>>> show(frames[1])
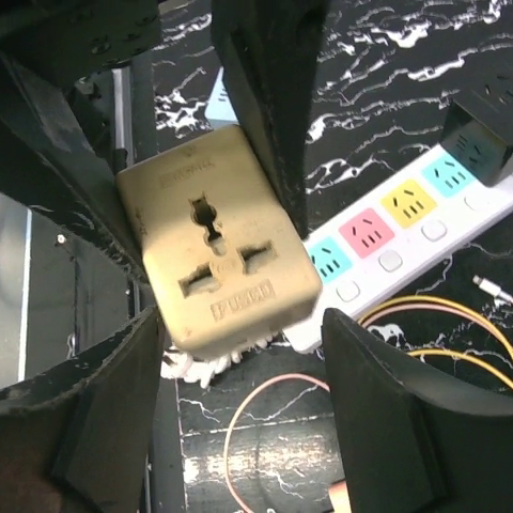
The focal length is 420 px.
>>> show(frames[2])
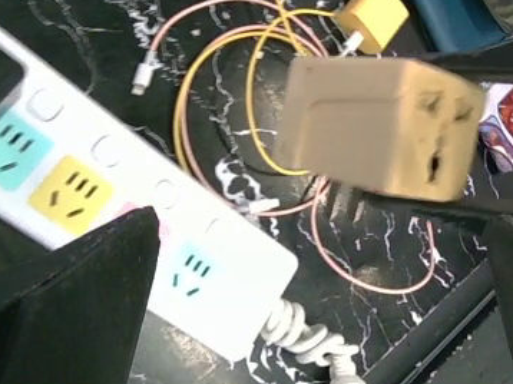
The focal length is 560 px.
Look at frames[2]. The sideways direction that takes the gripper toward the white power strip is left.
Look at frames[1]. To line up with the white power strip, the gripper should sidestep right.
